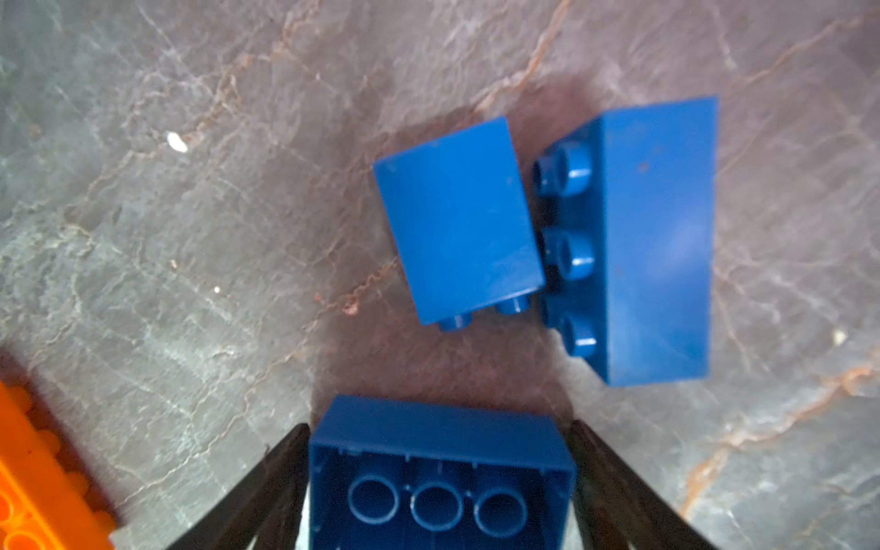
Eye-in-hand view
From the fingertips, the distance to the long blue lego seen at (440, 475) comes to 1.7 centimeters.
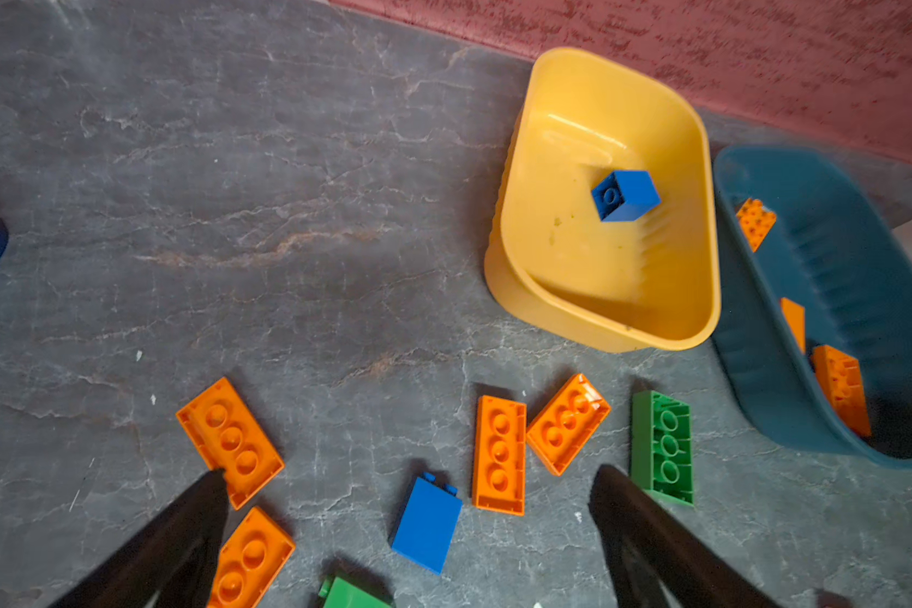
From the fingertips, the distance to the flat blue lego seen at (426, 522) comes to 15.1 centimeters.
